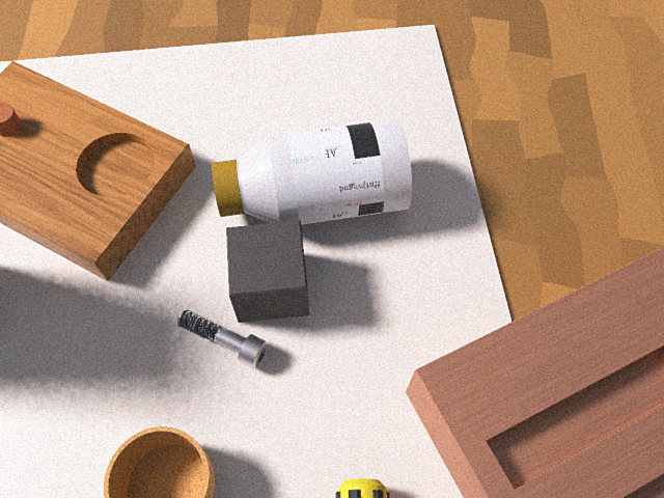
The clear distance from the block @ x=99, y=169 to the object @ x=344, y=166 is 23 millimetres.
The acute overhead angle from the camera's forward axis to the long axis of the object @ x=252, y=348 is 65 deg.
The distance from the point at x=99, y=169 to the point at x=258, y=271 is 125 millimetres.
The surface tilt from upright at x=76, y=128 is 90 deg.
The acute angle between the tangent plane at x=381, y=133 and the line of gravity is 77 deg.
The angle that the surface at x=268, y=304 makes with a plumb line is 0 deg.
